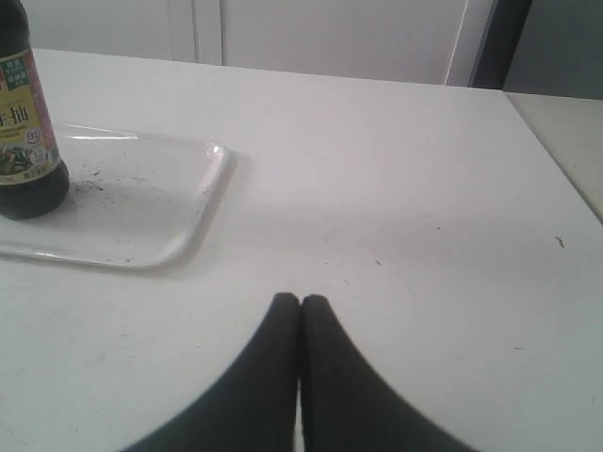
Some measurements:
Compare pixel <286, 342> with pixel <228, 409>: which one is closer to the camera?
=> pixel <228, 409>
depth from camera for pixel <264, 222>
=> 0.405 metres
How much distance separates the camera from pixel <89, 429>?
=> 0.252 metres
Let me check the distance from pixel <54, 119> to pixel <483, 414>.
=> 0.517 metres
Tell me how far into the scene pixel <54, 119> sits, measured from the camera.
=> 0.534 metres
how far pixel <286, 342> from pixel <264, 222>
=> 0.316 metres
